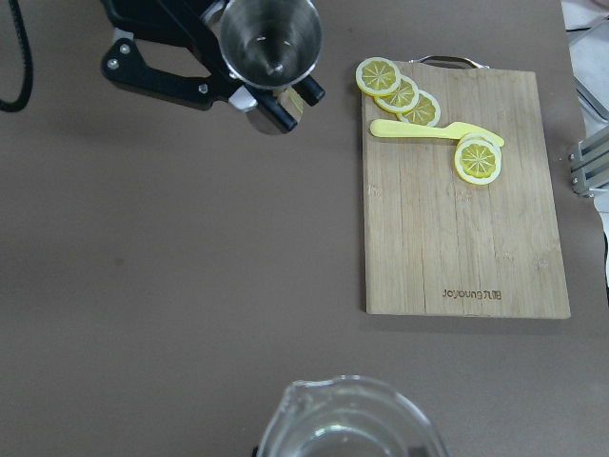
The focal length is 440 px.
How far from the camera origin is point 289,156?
0.543m

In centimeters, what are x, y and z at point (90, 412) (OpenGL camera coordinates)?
(-21.7, -18.7, -44.3)

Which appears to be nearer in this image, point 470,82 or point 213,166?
point 213,166

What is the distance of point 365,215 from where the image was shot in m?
0.521

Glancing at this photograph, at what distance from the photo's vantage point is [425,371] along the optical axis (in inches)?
19.29

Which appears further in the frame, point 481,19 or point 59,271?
point 481,19

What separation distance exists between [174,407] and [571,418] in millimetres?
437

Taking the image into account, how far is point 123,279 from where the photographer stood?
1.580ft

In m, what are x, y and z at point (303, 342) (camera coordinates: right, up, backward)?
(-0.003, -0.127, -0.484)

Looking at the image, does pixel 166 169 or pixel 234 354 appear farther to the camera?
pixel 166 169

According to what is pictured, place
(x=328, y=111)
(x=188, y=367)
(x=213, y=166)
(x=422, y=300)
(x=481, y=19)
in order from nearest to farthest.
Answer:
(x=188, y=367)
(x=422, y=300)
(x=213, y=166)
(x=328, y=111)
(x=481, y=19)

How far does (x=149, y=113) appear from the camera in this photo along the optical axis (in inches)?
21.19

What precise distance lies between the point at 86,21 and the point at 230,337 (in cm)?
44.2

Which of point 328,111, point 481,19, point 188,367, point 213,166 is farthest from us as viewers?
point 481,19

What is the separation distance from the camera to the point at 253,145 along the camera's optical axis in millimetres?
542

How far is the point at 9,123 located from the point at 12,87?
0.159ft

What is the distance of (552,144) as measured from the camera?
22.99 inches

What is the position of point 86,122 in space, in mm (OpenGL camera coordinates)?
(-263, 125, -526)

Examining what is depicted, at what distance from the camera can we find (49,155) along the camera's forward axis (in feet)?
1.673

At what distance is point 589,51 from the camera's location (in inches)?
28.76

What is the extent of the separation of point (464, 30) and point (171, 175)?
45.4cm

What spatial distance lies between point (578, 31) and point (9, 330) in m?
0.950

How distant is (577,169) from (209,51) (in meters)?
0.504
